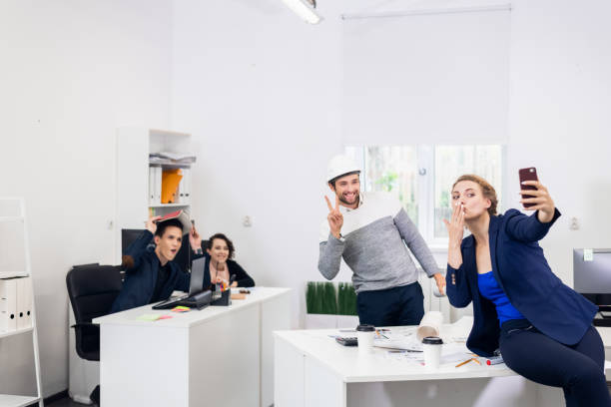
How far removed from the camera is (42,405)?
3.49 meters

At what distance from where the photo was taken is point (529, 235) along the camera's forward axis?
2.15m

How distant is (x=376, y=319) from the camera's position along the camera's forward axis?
3113 mm

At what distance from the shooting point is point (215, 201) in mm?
5531

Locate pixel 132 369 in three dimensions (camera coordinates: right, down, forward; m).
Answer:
(-0.88, 0.85, 3.05)

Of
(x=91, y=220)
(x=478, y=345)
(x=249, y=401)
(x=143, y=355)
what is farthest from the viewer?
(x=91, y=220)

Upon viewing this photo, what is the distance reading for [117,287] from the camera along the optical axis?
392 centimetres

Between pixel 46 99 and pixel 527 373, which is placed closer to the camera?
pixel 527 373

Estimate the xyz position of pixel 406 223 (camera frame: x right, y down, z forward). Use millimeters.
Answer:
(558, 113, 3293)

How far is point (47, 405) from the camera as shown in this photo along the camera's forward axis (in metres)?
3.97

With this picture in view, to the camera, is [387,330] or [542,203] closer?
[542,203]

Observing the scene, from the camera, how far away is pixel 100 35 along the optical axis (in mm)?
4574

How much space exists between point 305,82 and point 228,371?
2.82 m

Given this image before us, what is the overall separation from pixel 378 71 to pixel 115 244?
2601 millimetres

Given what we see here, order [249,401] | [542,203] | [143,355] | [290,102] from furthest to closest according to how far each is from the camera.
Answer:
[290,102]
[249,401]
[143,355]
[542,203]

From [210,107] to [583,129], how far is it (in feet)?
10.5

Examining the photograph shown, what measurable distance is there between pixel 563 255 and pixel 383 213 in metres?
2.32

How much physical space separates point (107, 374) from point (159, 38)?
10.9 ft

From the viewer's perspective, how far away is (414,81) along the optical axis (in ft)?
16.6

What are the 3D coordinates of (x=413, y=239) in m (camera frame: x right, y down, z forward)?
(0.60, 0.20, 3.32)

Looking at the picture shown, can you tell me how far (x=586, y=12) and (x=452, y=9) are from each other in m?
1.04

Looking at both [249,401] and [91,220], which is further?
[91,220]

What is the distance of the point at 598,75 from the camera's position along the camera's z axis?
4746 millimetres
